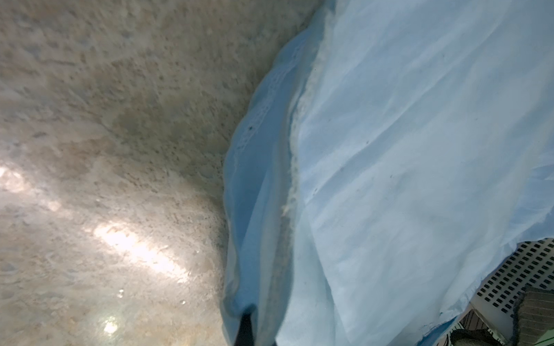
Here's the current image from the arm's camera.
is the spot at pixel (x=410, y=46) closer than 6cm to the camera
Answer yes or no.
no

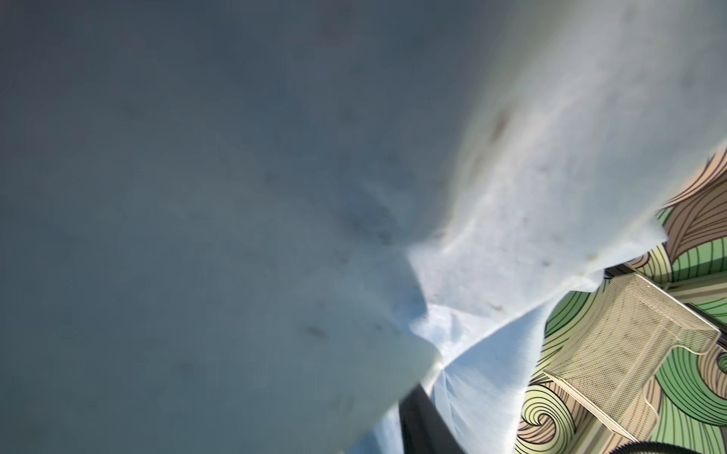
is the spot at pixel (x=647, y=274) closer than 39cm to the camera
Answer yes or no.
no

